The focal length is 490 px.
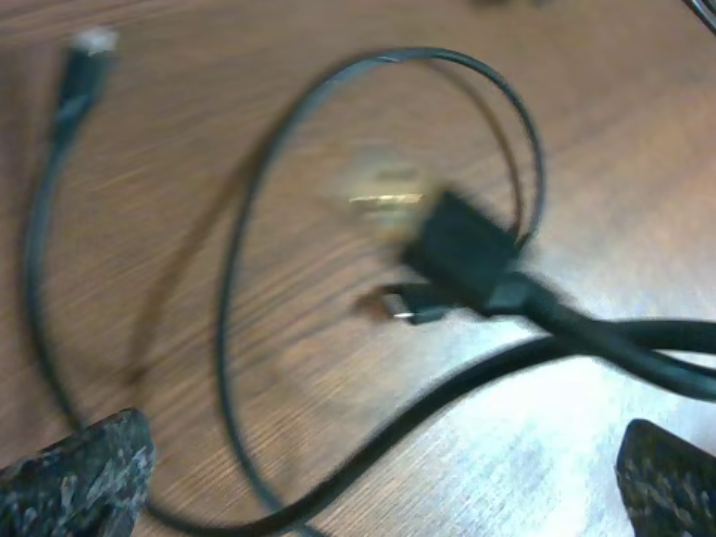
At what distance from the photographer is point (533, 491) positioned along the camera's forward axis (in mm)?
262

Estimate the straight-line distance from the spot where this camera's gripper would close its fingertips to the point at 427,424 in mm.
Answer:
159

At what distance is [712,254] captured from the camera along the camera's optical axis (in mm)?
366

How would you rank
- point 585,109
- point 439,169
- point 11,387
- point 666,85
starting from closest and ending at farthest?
point 11,387 → point 439,169 → point 585,109 → point 666,85

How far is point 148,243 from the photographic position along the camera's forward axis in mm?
209

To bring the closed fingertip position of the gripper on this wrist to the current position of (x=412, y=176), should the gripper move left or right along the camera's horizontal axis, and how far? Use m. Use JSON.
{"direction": "right", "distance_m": 0.024}

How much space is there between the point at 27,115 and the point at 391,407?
0.20 m

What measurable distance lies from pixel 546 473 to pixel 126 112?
282 mm

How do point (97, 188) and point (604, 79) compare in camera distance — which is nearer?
point (97, 188)

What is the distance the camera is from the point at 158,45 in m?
0.23

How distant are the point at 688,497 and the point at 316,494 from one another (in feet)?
0.57

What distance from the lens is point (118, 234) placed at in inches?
8.08

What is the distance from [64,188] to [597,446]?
31.1 centimetres

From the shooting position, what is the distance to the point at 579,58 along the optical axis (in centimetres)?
33.9

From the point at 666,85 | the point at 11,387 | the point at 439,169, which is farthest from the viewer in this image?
the point at 666,85

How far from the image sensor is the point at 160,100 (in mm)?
221

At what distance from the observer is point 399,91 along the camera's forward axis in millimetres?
272

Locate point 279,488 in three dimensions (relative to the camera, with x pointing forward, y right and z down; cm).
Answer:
(21.2, -3.3, 9.5)

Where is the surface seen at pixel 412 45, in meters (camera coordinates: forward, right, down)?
(0.281, 0.032, -0.131)

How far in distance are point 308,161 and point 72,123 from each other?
99 mm

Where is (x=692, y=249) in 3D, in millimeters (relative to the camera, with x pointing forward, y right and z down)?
(356, 261, -15)

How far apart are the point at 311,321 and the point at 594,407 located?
0.19 meters

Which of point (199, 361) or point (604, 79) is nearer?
point (199, 361)

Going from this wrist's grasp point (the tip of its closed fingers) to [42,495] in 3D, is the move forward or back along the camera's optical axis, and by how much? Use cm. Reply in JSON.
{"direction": "back", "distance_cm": 2.7}

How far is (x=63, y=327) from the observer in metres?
0.19

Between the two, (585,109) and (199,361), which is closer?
(199,361)

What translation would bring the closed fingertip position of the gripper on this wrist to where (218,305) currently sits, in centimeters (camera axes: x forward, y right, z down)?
(12.0, -6.6, -1.8)
